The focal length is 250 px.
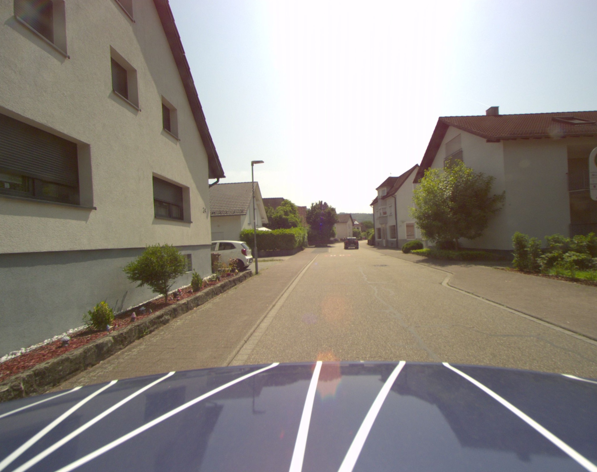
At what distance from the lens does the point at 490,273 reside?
873cm

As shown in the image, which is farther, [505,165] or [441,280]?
[505,165]

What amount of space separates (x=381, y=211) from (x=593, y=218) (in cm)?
2092

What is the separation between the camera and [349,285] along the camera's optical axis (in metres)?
8.43

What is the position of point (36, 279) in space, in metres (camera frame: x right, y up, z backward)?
(-3.96, -0.66, -4.13)

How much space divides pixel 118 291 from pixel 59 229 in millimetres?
1759

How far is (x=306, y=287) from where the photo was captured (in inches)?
330

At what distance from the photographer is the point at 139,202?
6419 millimetres

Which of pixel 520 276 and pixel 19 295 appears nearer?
pixel 19 295

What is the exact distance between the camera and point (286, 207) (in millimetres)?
40453

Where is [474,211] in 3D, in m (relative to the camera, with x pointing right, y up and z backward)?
(10.16, 1.38, -13.21)

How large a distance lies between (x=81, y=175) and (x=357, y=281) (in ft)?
26.1

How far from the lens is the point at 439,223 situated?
13650mm

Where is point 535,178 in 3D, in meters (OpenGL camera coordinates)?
(12.71, 3.05, -12.02)

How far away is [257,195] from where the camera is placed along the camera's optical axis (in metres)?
31.2

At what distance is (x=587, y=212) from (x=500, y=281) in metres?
12.8

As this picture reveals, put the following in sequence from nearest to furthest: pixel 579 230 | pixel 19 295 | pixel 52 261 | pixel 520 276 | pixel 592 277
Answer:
pixel 19 295 < pixel 52 261 < pixel 592 277 < pixel 520 276 < pixel 579 230

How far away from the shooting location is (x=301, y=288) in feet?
27.2

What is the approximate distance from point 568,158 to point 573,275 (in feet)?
37.9

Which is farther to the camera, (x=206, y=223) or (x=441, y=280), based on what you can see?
(x=206, y=223)

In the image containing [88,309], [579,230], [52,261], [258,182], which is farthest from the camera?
[258,182]

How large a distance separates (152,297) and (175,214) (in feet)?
13.1

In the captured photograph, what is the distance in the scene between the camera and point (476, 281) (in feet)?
25.6
